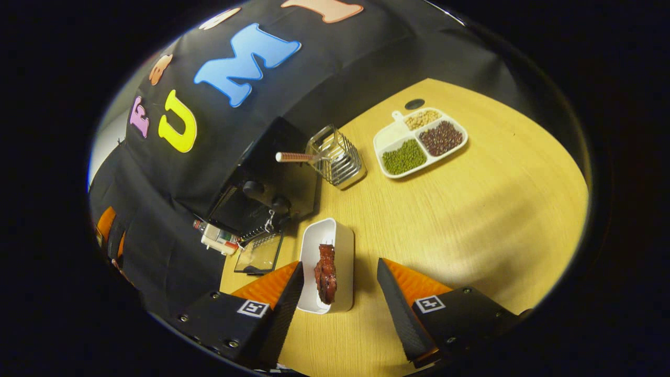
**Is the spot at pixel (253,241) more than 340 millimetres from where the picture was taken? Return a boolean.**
true

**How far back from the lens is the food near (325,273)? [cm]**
12.8 centimetres

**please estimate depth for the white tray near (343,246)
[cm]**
19.8 centimetres

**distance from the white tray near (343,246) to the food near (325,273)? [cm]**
7.2 centimetres

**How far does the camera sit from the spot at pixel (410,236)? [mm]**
178 millimetres

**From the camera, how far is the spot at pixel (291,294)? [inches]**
3.6 inches

